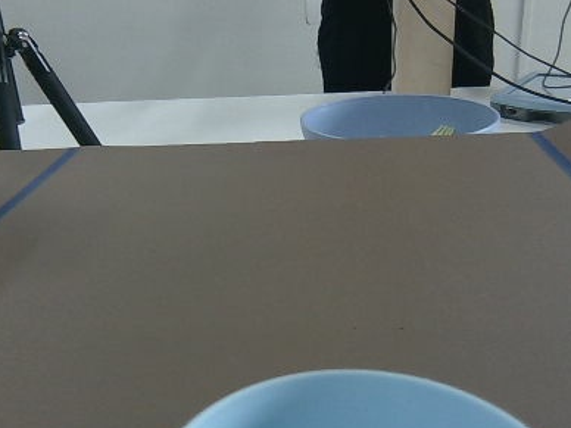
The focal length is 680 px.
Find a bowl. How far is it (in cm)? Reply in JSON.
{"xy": [374, 115], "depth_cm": 76.1}
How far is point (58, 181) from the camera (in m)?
0.53
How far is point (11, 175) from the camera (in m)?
0.55
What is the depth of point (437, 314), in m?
0.32
